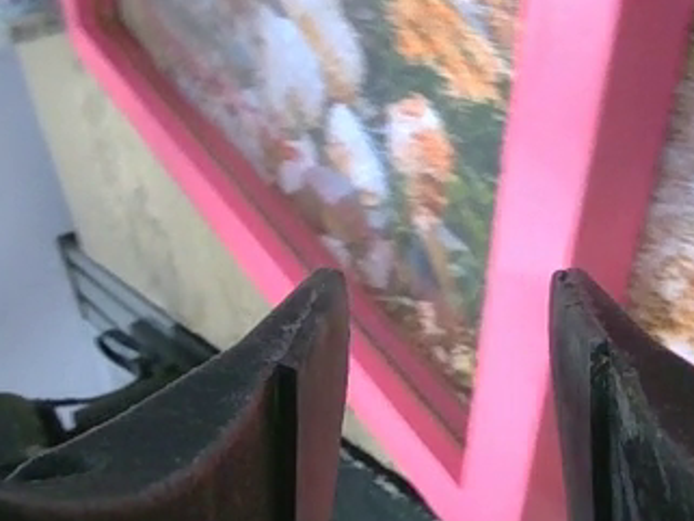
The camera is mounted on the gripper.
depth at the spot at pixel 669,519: 67 millimetres
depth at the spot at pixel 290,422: 99 millimetres
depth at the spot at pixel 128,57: 412 millimetres
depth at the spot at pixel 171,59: 386 millimetres
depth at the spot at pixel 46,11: 476 millimetres
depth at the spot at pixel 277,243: 319 millimetres
